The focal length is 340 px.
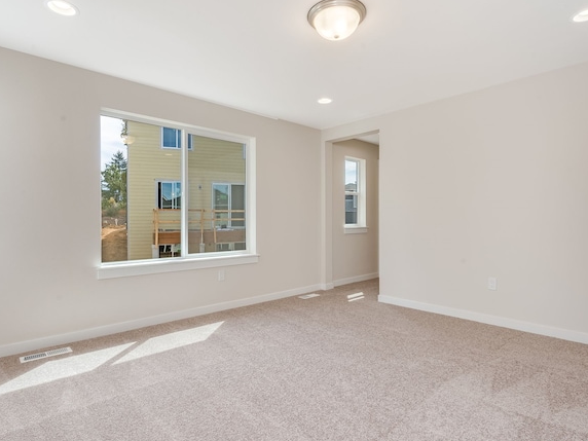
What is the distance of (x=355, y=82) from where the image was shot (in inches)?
138

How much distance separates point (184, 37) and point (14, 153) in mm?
1711

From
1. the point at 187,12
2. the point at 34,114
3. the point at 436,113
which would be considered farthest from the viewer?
the point at 436,113

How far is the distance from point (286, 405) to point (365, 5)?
256cm

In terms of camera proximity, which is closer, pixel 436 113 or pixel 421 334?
pixel 421 334

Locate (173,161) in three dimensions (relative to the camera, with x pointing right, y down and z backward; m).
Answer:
(-1.40, -0.67, -3.91)

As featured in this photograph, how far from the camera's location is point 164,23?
2.41m

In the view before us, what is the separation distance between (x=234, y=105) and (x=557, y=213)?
11.8 ft

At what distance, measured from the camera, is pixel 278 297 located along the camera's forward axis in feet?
15.7

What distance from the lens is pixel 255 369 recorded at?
2533mm

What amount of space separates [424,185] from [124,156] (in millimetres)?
3432

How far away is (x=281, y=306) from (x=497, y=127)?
317 centimetres

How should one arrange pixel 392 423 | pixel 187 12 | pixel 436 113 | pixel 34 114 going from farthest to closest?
pixel 436 113
pixel 34 114
pixel 187 12
pixel 392 423

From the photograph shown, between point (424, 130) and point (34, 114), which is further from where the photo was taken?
point (424, 130)

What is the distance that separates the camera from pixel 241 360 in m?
2.69

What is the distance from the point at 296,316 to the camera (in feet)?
12.9

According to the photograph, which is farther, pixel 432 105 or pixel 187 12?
pixel 432 105

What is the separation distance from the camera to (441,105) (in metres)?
4.03

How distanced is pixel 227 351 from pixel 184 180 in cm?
205

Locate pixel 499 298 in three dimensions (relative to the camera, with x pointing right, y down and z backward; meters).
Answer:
(2.15, 0.82, -3.62)

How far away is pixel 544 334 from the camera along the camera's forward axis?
3.31m

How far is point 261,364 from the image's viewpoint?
262 centimetres

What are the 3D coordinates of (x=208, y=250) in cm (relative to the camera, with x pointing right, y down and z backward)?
(-109, 38, -426)
